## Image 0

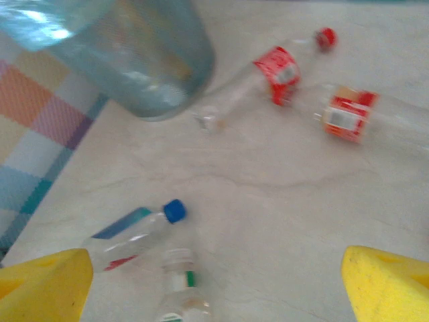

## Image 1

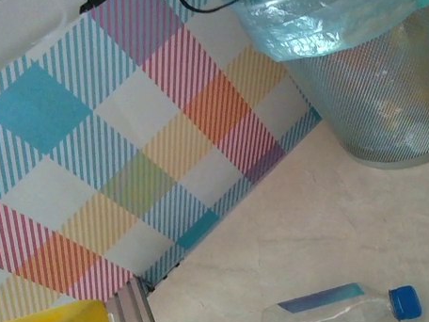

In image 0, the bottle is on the left.
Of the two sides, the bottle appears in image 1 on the right.
